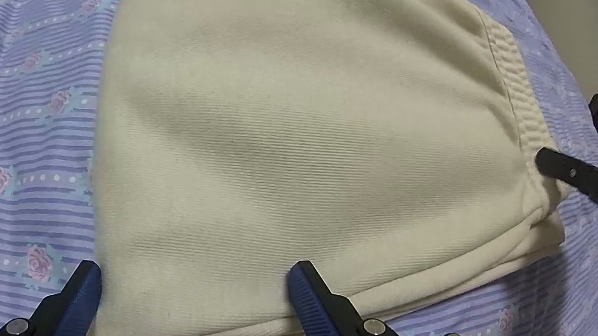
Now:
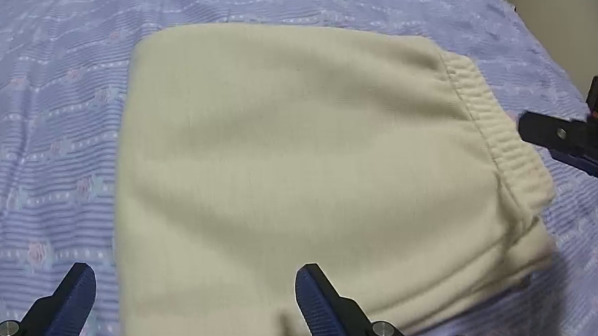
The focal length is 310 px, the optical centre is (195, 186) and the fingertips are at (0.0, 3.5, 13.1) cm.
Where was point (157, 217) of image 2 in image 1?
[150, 130]
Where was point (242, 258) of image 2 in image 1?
[252, 192]
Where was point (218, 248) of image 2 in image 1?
[225, 177]
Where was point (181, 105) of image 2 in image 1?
[190, 3]
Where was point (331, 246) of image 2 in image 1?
[352, 191]
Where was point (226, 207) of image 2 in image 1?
[233, 128]
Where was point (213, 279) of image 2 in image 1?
[217, 217]
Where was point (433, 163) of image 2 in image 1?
[469, 128]
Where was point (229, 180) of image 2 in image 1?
[237, 97]
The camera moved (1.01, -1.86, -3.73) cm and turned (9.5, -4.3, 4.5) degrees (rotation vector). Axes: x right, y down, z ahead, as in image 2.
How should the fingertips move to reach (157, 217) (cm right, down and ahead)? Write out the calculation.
In image 1: (150, 130)
Lens distortion: small
Without the rotation = (150, 130) rotated by (-9.5, 4.3, -4.5) degrees = (172, 185)
Parallax in y = 185 - 217 = -32 px
Pixels from centre = 185 - 186 = -1 px
Depth = (focal length × move down - pixels from centre × move ahead) / parallax = (310 × (-1.86) - (-1) × (-3.73)) / (-32) = (-576.6 - 3.73) / (-32) = -580.33 / (-32) = 18.1 cm
Right of the camera = (x - centre x) × depth / focal length = (157 - 195) × 18.1 / 310 = -2.2 cm
Down from the camera = (y - centre y) × depth / focal length = (217 - 186) × 18.1 / 310 = 1.8 cm
Offset = (right, down, depth) - fingertips = (-2.2, 1.8, 18.1) - (0.0, 3.5, 13.1) = (-2.2, -1.7, 5.0) cm
Would closing now pinch that exact spot? no
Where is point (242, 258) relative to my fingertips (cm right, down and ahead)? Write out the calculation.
In image 1: (252, 192)
Lens distortion: small
Without the rotation = (252, 192) rotated by (-9.5, 4.3, -4.5) degrees = (280, 239)
Parallax in x = 280 - 242 = 38 px
Pixels from centre = 280 - 195 = 85 px
Depth = (focal length × move right - pixels from centre × move ahead) / parallax = (310 × 1.01 - 85 × (-3.73)) / 38 = (313.1 - (-317.05)) / 38 = 630.15 / 38 = 16.6 cm
Right of the camera = (x - centre x) × depth / focal length = (242 - 195) × 16.6 / 310 = 2.5 cm
Down from the camera = (y - centre y) × depth / focal length = (258 - 186) × 16.6 / 310 = 3.9 cm
Offset = (right, down, depth) - fingertips = (2.5, 3.9, 16.6) - (0.0, 3.5, 13.1) = (2.5, 0.4, 3.5) cm
Would closing now pinch that exact spot? no
